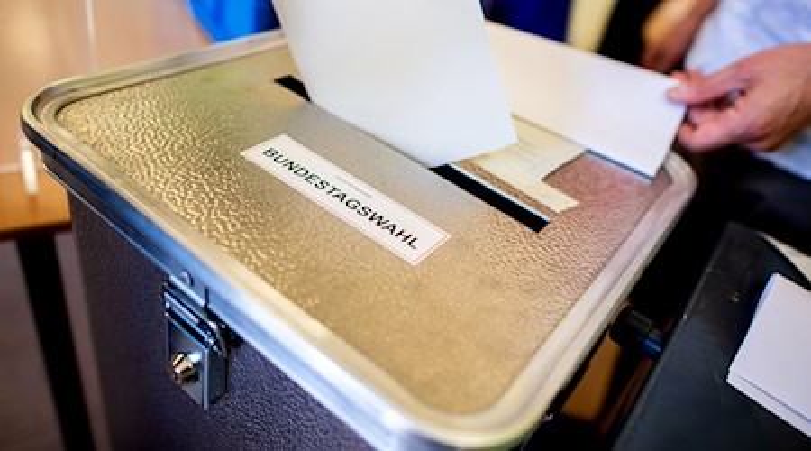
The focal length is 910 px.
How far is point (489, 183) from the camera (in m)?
0.707
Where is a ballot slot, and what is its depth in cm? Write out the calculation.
Location: (458, 177)
Opposite edges: (274, 80), (545, 224)
Apparent span = √((545 − 274)² + (224 − 80)²) = 307 px
True span ≈ 23.4 cm
Depth = focal length × true span ÷ apparent span = 910 × 23.4 ÷ 307 = 69.4 cm
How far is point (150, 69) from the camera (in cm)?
73.5
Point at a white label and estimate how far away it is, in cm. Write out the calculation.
Location: (348, 197)
Opposite edges: (256, 145), (433, 249)
Apparent span = √((433 − 256)² + (249 − 145)²) = 205 px
True span ≈ 14.3 cm
Depth = focal length × true span ÷ apparent span = 910 × 14.3 ÷ 205 = 63.5 cm
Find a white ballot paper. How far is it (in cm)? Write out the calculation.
Location: (588, 98)
Opposite edges: (492, 47), (671, 141)
Apparent span = √((671 − 492)² + (141 − 47)²) = 202 px
True span ≈ 17.6 cm
Depth = focal length × true span ÷ apparent span = 910 × 17.6 ÷ 202 = 79.3 cm
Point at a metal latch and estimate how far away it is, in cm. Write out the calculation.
Location: (195, 347)
Opposite edges: (172, 284), (211, 403)
Apparent span = √((211 − 172)² + (403 − 284)²) = 125 px
True span ≈ 8.3 cm
Depth = focal length × true span ÷ apparent span = 910 × 8.3 ÷ 125 = 60.4 cm
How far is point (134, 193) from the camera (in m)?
0.598
